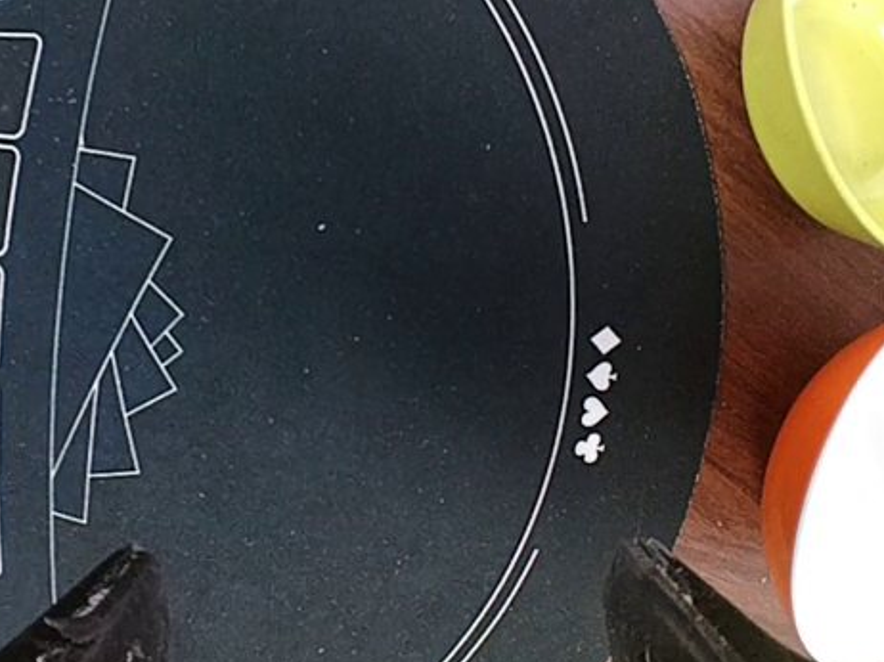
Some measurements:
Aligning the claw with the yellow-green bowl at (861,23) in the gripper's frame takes 172 mm to the right and 87 mm up.
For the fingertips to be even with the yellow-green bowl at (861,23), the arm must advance 132 mm.
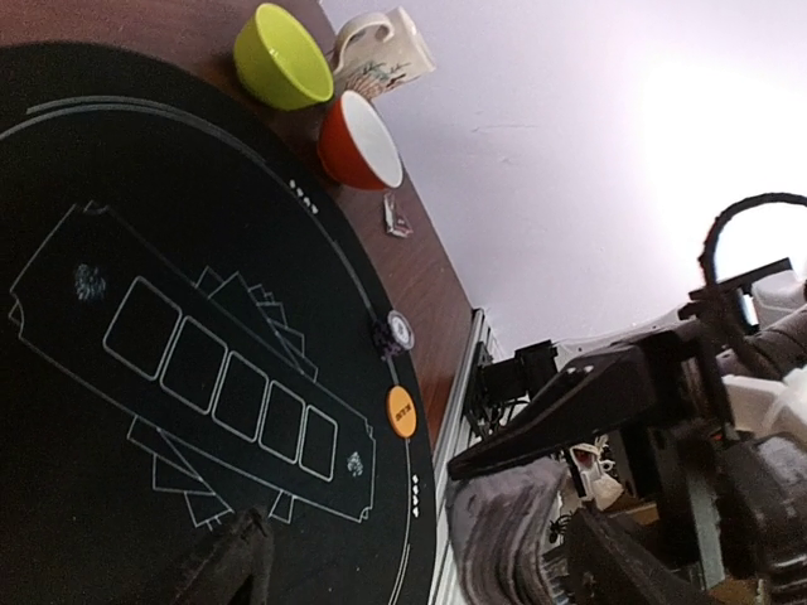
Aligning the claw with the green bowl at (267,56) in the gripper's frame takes 124 mm to the left and 156 mm up.
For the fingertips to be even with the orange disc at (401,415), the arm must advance 250 mm.
